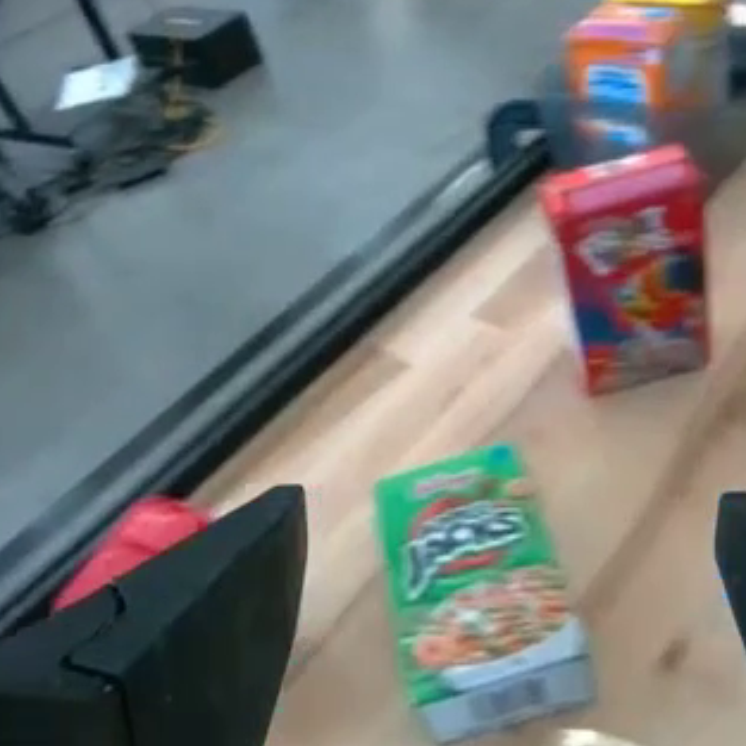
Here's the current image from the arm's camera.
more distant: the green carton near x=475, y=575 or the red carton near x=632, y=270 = red carton
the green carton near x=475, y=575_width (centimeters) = 8
